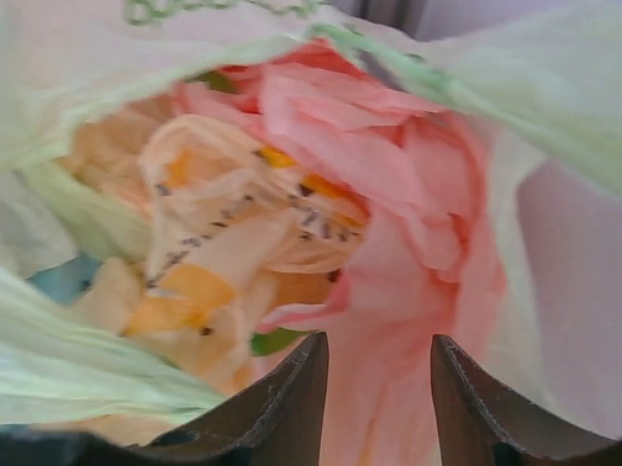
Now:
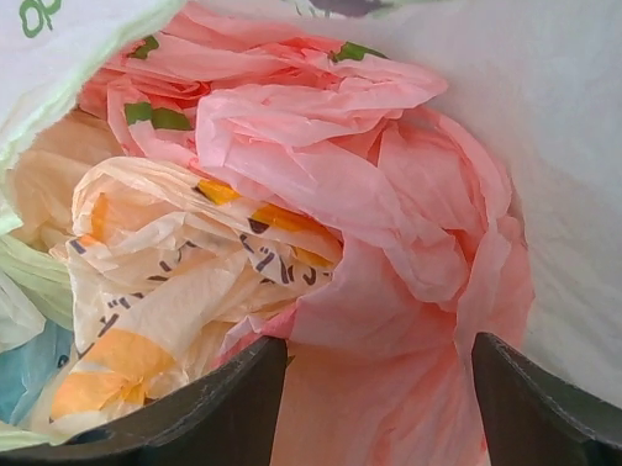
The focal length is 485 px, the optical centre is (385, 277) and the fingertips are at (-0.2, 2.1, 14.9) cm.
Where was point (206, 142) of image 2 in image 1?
[275, 114]
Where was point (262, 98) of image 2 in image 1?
[312, 80]
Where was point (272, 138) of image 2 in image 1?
[327, 119]
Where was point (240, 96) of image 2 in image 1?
[298, 78]
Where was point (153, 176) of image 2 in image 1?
[224, 137]
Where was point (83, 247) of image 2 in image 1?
[169, 189]
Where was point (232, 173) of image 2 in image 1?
[291, 143]
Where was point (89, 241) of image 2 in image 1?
[175, 184]
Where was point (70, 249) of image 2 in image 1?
[154, 191]
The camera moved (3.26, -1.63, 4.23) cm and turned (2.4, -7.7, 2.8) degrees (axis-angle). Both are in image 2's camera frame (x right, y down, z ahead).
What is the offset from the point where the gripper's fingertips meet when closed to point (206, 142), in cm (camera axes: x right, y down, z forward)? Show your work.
Match in image 1: (275, 114)
Lens distortion: small
With the camera's turn undone = (275, 114) rotated by (-2.4, 7.7, -2.8) degrees = (336, 143)
Shift in x = 336 - 206 = 130 px
Pixels from centre = 336 - 385 = -49 px
Depth = (focal length * move right - pixels from centre * move ahead) / shift = (485 * 3.26 - (-49) * 4.23) / 130 = (1581.1 - (-207.27)) / 130 = 1788.37 / 130 = 13.8 cm
Right of the camera = (x - centre x) * depth / focal length = (206 - 385) * 13.8 / 485 = -5.1 cm
Down from the camera = (y - centre y) * depth / focal length = (142 - 277) * 13.8 / 485 = -3.8 cm
From the fingertips = (right, down, depth) - fingertips = (-5.1, -3.8, 13.8) - (-0.2, 2.1, 14.9) = (-4.9, -5.9, -1.1) cm
Between the fingers? no
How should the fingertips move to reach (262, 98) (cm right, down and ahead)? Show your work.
Match in image 1: (312, 80)
Lens distortion: small
With the camera's turn undone = (312, 80) rotated by (-2.4, 7.7, -2.8) degrees = (370, 108)
Shift in x = 370 - 262 = 108 px
Pixels from centre = 370 - 385 = -15 px
Depth = (focal length * move right - pixels from centre * move ahead) / shift = (485 * 3.26 - (-15) * 4.23) / 108 = (1581.1 - (-63.45)) / 108 = 1644.55 / 108 = 15.2 cm
Right of the camera = (x - centre x) * depth / focal length = (262 - 385) * 15.2 / 485 = -3.9 cm
Down from the camera = (y - centre y) * depth / focal length = (98 - 277) * 15.2 / 485 = -5.6 cm
From the fingertips = (right, down, depth) - fingertips = (-3.9, -5.6, 15.2) - (-0.2, 2.1, 14.9) = (-3.7, -7.7, 0.3) cm
Between the fingers? no
